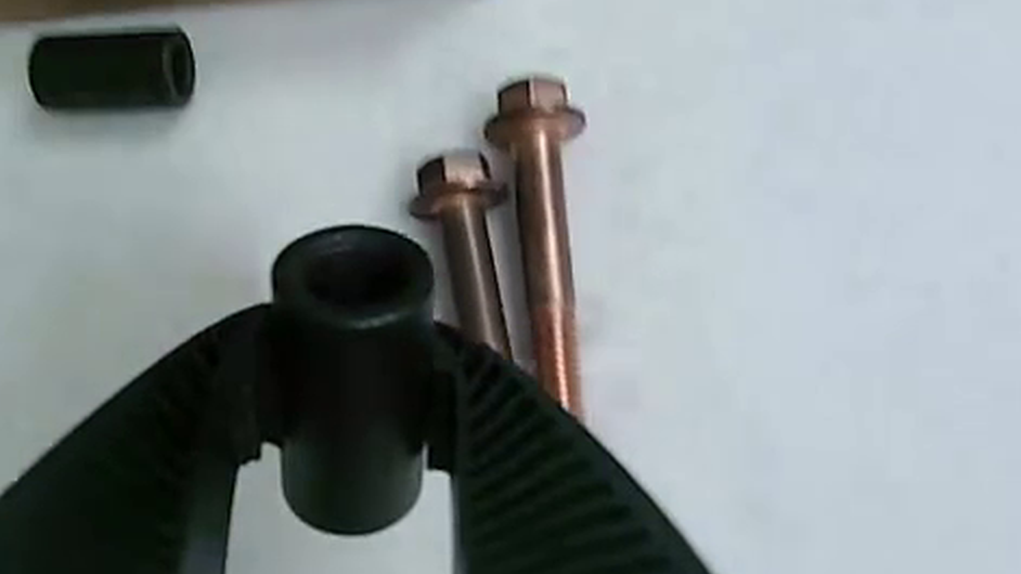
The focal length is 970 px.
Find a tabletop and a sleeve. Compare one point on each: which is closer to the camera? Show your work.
Tabletop: pixel (796, 9), depth ≈ 21.2 cm
Sleeve: pixel (352, 421), depth ≈ 12.2 cm
Compare the depths: 12.2 < 21.2
Closer: sleeve
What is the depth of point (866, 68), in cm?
20.5
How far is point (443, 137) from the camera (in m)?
0.217
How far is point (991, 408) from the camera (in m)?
0.175
